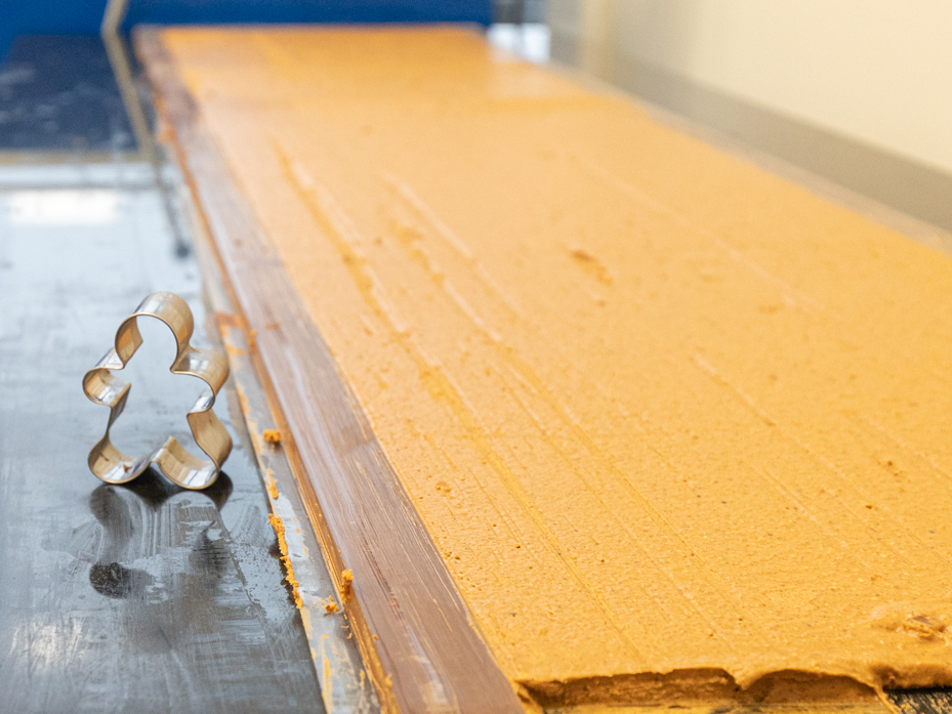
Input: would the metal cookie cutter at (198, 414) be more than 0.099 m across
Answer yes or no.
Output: No.
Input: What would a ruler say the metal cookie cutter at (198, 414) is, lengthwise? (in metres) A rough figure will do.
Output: 0.08
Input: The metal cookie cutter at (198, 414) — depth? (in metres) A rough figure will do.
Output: 0.72
